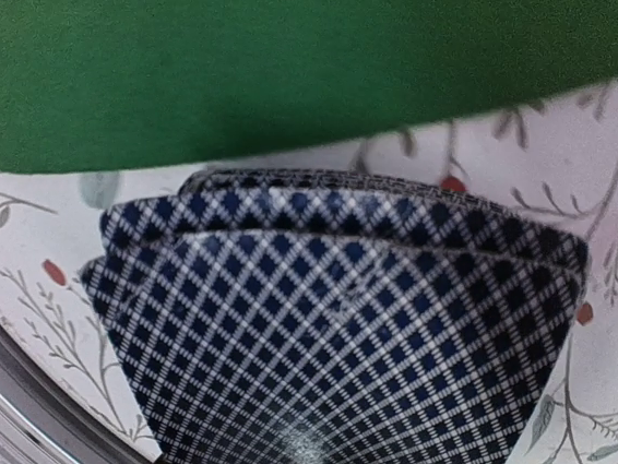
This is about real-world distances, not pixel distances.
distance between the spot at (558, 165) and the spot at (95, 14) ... 9.6 cm
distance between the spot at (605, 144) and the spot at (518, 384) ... 5.6 cm
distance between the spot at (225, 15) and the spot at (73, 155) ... 4.2 cm
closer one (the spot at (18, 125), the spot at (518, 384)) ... the spot at (518, 384)
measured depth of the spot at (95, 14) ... 5.6 cm
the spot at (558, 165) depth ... 6.3 cm
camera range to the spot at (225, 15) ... 5.6 cm
